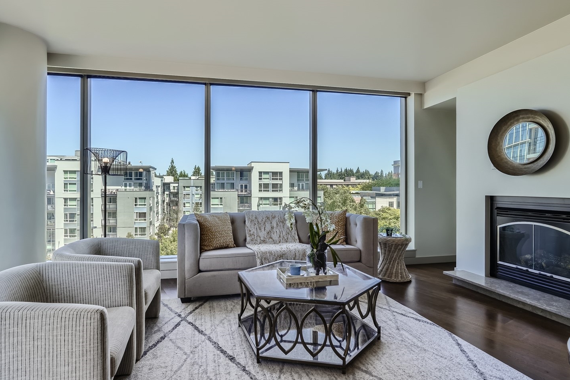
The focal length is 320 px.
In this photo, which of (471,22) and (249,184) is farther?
(249,184)

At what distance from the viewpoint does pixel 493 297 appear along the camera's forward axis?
3434mm

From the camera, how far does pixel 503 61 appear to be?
3.64 m

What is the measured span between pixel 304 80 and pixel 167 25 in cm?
197

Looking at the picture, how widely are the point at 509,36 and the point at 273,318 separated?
3.59 metres

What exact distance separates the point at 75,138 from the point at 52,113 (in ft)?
1.22

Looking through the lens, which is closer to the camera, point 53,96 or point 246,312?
point 246,312

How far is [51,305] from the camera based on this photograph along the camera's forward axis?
1208mm

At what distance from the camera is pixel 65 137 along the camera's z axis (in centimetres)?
371

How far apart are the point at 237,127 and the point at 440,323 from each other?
3160 millimetres

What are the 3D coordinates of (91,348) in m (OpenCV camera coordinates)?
(-0.73, 0.60, 1.18)

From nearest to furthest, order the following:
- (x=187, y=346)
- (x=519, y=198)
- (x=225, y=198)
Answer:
(x=187, y=346) → (x=519, y=198) → (x=225, y=198)

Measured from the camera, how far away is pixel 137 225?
13.0 feet

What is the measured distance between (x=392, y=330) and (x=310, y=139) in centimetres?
281

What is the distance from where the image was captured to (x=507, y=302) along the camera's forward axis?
327cm

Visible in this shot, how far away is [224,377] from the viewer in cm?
188

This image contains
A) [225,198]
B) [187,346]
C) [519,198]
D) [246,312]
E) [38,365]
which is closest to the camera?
[38,365]

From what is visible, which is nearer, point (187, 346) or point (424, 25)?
point (187, 346)

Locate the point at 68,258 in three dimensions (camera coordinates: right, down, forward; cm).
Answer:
(-136, 43, 197)

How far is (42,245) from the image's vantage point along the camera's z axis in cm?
310

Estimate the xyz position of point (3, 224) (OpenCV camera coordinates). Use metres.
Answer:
(-2.54, 0.31, 2.79)

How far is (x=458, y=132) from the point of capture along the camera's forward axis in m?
4.16

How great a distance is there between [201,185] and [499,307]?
11.4ft
